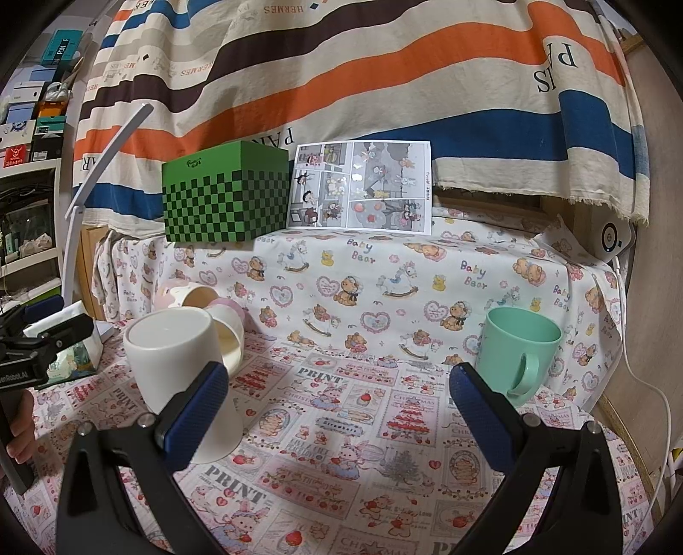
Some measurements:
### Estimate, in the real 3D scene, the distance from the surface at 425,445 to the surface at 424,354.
14.1 cm

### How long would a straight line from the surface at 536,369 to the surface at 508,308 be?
10.8 cm

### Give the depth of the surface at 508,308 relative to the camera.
25.9 cm

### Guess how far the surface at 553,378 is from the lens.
24.1 cm

